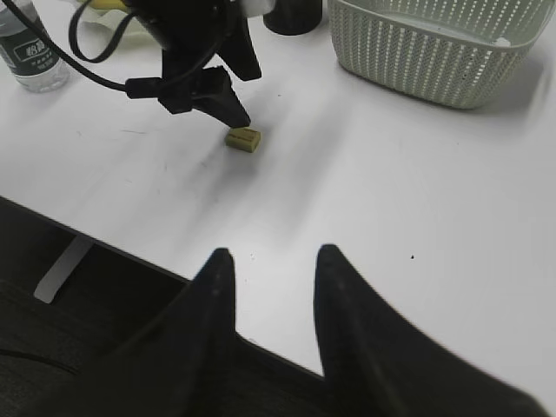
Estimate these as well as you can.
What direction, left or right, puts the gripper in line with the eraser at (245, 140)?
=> left
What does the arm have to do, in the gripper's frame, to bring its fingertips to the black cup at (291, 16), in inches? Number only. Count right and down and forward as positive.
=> [1.1, -2.1, 17.5]
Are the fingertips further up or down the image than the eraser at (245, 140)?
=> down
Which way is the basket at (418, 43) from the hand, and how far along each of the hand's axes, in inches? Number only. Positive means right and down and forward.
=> [5.3, -1.4, 12.0]
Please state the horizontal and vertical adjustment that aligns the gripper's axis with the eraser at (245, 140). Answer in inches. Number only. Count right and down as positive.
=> [-1.0, 2.1]
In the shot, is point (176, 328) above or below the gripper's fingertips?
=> below
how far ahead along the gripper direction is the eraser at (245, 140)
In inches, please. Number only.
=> 12.0
